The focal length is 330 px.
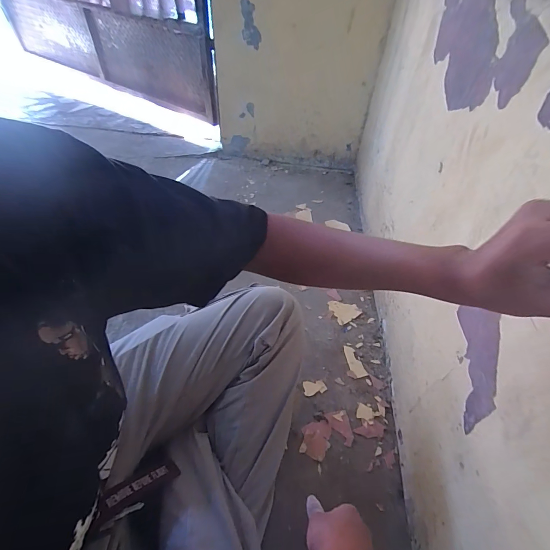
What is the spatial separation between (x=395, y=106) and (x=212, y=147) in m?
0.899

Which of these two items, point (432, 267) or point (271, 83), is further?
point (271, 83)

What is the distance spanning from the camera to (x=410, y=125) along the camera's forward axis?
2.586 feet

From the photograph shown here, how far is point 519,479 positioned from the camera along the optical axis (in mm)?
337

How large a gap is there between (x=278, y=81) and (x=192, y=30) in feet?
1.264

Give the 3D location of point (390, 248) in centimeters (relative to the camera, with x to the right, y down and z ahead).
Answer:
(11.6, -2.6, 32.6)

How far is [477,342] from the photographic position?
1.427 feet

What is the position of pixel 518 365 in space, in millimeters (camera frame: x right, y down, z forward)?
(266, 100, 356)

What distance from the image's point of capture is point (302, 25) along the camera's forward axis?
1.091 m

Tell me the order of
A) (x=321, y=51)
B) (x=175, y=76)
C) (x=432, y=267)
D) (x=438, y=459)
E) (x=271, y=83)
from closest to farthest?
(x=432, y=267) → (x=438, y=459) → (x=321, y=51) → (x=271, y=83) → (x=175, y=76)

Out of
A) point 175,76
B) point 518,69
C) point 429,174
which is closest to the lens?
point 518,69

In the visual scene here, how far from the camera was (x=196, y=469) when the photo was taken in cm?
49.0

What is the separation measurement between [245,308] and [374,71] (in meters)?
1.041

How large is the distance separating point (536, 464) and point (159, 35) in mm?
1751

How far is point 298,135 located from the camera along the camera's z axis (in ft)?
4.508

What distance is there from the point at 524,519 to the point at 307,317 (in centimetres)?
59.0

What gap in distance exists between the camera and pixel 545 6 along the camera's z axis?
0.371 metres

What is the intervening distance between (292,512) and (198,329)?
37.2cm

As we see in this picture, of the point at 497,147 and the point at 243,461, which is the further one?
the point at 243,461

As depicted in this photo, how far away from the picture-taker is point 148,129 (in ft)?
5.307

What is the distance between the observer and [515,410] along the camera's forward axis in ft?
1.163

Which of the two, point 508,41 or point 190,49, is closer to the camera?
point 508,41

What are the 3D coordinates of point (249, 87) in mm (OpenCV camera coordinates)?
(-103, -743, 1292)
